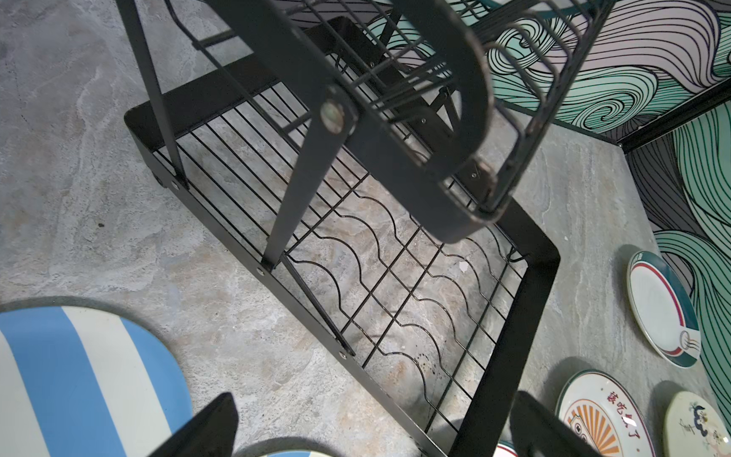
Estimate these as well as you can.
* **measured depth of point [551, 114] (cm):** 11.4
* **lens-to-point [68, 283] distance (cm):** 23.5
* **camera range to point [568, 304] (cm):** 44.2
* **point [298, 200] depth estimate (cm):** 12.8
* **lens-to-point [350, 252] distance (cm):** 32.1
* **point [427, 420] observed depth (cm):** 29.5
